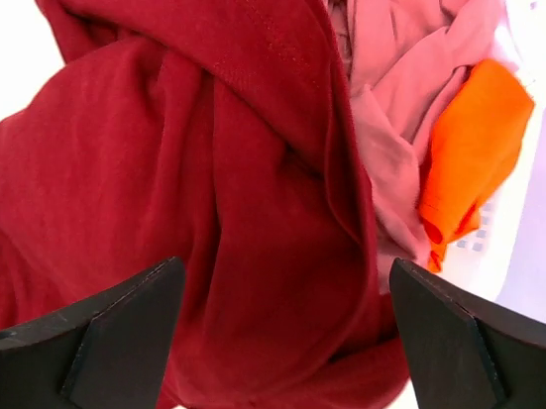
Estimate depth: the spot at (424,361). Give it in centimetres. Answer: 10.7
I need to know which of the red shirt at (189,202) and the spot at (442,316) is farther from the camera. Answer: red shirt at (189,202)
Camera distance of the basket at (512,212), in centimetres? Answer: 28.1
